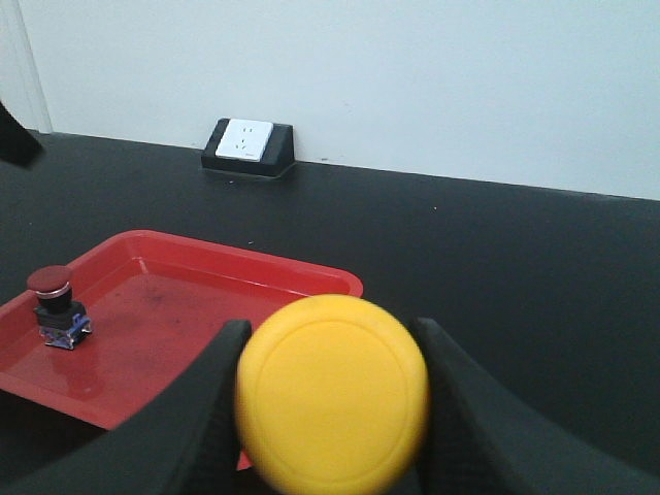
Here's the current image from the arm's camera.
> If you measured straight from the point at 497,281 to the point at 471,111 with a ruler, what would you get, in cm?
33.2 cm
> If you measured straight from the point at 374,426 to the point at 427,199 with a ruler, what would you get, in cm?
72.9 cm
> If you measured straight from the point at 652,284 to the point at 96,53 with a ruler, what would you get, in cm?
100.6 cm
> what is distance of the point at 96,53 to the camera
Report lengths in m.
0.996 m
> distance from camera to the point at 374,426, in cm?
9.5 cm
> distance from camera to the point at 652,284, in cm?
60.2 cm
